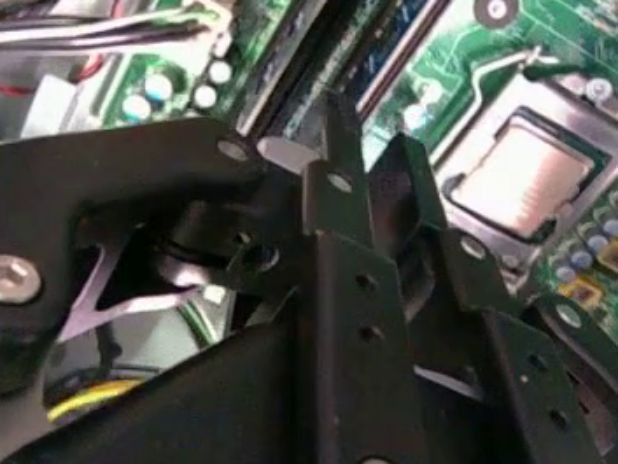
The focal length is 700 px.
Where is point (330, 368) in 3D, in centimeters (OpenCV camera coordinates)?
(0.2, 1.5, 7.7)

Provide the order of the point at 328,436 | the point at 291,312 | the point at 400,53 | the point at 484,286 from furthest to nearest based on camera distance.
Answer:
1. the point at 400,53
2. the point at 484,286
3. the point at 291,312
4. the point at 328,436

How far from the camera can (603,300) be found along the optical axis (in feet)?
0.788

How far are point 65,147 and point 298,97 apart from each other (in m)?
0.110

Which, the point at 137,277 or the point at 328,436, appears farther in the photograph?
the point at 137,277

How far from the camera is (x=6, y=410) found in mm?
73

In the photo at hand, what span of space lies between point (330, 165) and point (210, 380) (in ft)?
0.202

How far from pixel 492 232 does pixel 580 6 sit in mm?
73

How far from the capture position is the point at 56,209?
85 mm

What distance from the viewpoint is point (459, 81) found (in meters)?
0.196

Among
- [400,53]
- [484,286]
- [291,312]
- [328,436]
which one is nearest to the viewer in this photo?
[328,436]

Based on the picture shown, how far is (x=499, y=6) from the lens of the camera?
0.183 m

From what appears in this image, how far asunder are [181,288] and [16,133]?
144mm

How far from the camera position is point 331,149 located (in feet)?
0.450

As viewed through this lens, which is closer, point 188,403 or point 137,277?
point 188,403

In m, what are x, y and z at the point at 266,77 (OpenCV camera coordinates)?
(-0.011, -0.041, 0.183)

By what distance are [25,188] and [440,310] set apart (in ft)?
0.218

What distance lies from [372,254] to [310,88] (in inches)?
4.10

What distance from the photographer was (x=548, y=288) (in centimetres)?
23.6

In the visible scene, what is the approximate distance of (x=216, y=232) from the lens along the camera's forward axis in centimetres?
11.1

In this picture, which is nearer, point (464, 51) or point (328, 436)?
point (328, 436)

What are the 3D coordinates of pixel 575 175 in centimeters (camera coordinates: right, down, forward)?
(7.9, -1.7, 20.6)

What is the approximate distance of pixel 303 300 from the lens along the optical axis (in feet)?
0.300
